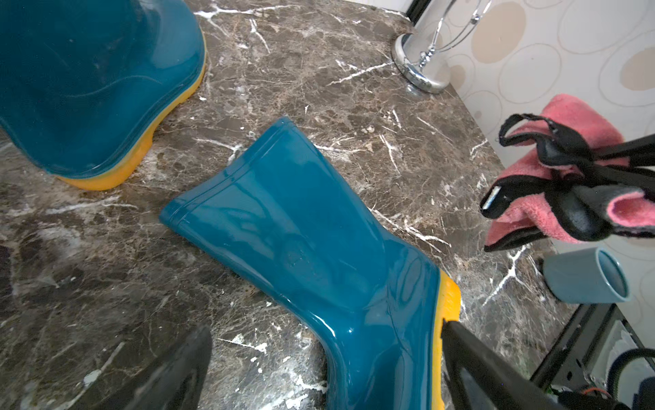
Is the boot at (318, 241) left or right of the gripper, and by how much?
Left 0.6 cm.
